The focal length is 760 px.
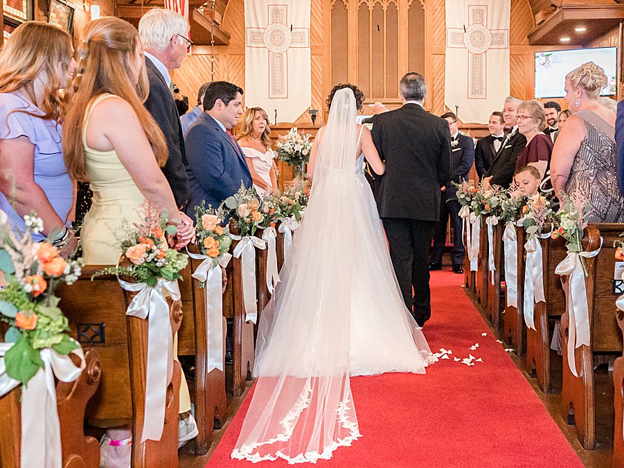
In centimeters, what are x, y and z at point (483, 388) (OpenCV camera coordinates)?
(99, 89, 433)

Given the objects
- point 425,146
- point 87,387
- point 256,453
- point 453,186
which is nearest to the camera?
point 87,387

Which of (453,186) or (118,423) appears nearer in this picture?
(118,423)

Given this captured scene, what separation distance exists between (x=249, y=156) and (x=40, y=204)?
3.45m

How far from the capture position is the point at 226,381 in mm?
4579

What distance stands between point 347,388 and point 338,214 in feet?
3.98

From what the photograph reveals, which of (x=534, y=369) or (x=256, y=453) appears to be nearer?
(x=256, y=453)

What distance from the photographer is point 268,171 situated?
6.66 m

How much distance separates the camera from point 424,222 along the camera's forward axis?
19.1 ft

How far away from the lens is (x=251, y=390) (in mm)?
4625

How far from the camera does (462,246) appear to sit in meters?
9.21

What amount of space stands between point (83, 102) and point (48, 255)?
1.24 m

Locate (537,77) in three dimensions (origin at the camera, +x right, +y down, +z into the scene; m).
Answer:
(4.36, -3.03, 14.26)

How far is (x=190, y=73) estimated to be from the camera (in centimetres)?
1561

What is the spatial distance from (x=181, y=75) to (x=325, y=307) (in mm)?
11983

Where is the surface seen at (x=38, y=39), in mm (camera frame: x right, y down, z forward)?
(-1043, -751, 3027)

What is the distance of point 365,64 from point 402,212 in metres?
9.74

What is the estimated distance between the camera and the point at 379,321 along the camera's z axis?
15.8 ft

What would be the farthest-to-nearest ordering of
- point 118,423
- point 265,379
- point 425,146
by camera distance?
point 425,146 → point 265,379 → point 118,423

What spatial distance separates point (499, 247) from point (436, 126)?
1096 mm

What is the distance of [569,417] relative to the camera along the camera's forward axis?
3.72m

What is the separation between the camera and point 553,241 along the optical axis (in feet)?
13.6

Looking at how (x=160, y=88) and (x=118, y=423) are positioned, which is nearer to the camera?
(x=118, y=423)
